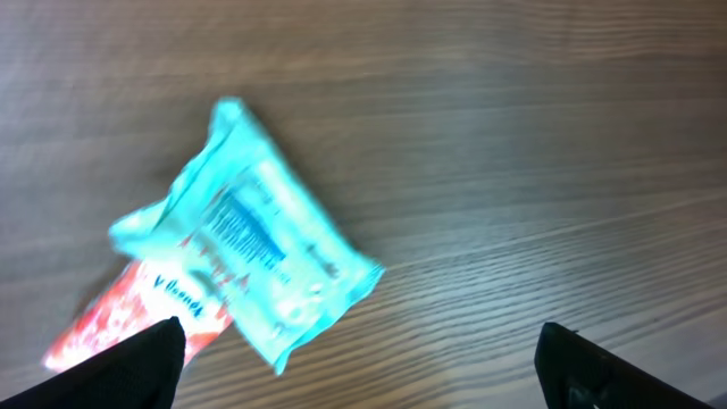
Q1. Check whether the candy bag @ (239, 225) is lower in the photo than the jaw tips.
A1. no

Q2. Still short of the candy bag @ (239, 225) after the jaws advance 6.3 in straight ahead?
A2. no

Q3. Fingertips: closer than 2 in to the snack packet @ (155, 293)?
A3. no

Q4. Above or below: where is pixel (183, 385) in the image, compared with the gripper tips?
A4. below

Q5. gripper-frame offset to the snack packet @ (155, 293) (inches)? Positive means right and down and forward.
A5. (-3.7, 1.4, 2.5)

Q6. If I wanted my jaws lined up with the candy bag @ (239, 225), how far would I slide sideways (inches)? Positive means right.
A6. -2.3

